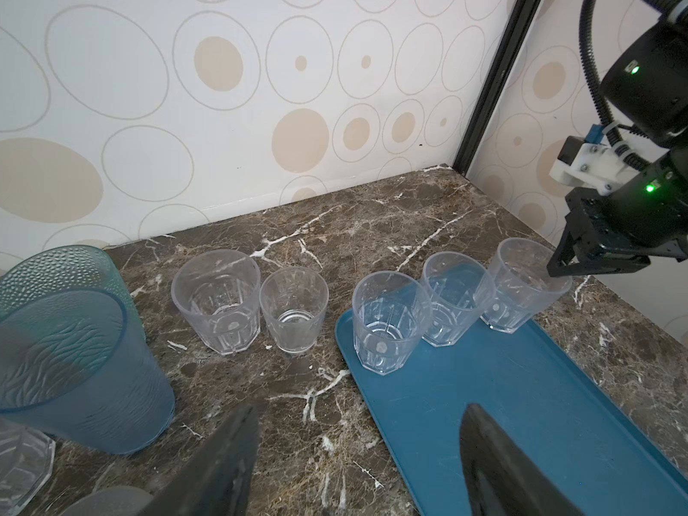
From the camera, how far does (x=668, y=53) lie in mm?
185

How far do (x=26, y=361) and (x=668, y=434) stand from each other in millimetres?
641

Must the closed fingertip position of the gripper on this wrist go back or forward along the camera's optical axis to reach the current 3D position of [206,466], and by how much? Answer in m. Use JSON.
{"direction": "back", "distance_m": 0.024}

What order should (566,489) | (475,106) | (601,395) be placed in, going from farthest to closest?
(475,106) > (601,395) > (566,489)

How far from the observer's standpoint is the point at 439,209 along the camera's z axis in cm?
57.8

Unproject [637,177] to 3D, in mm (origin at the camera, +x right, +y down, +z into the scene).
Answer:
(250, -64, 234)

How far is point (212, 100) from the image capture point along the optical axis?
40.2cm

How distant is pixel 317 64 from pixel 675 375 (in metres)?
0.66

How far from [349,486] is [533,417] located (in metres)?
0.22

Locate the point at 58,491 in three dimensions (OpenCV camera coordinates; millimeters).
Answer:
(-242, 185, 258)

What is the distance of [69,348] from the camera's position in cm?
24.9

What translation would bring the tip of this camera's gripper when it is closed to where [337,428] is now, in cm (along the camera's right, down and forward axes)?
(-1.0, 11.8, 21.0)

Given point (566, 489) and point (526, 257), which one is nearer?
point (566, 489)

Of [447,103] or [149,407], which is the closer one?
[149,407]

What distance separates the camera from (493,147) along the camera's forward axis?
0.67 m

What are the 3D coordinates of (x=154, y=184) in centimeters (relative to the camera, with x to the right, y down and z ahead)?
(-27.2, -9.9, 43.1)

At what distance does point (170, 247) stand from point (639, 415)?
661mm

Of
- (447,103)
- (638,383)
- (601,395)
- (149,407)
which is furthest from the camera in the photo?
(447,103)

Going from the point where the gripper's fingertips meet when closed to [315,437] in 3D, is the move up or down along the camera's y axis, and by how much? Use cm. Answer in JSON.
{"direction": "down", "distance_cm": 12.1}

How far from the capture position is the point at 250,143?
464 mm

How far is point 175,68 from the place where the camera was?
361 mm

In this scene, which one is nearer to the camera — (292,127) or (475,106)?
(292,127)

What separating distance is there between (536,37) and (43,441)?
887 mm

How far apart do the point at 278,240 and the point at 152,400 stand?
0.27 metres

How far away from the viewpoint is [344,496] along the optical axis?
269 mm

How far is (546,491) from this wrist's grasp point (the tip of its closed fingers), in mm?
53

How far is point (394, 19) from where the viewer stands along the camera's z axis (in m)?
0.45
